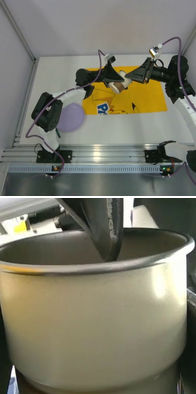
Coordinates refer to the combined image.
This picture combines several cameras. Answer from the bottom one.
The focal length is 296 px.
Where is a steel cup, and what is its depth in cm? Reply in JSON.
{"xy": [89, 320], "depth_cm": 8.2}
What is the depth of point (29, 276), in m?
0.085
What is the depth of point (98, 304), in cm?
8.1
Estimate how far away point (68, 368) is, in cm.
8.6
